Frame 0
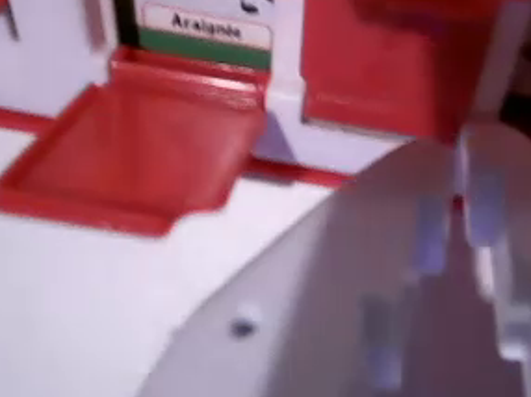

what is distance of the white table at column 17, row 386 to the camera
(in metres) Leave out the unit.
0.13
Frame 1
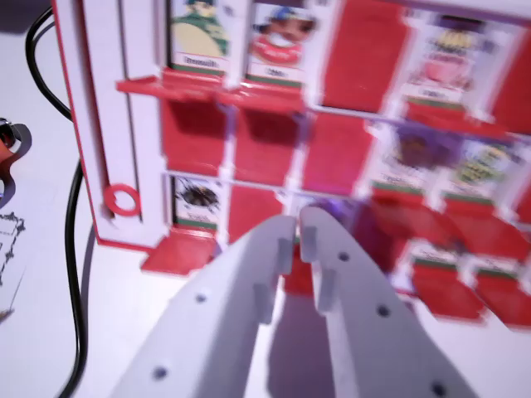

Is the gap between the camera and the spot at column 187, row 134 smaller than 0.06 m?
No.
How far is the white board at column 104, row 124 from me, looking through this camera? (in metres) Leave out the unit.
0.13
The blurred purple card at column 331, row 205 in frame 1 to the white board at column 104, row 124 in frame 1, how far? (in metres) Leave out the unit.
0.11
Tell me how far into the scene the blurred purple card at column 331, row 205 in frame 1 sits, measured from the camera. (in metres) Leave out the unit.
0.14
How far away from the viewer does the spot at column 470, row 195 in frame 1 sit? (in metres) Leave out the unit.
0.13
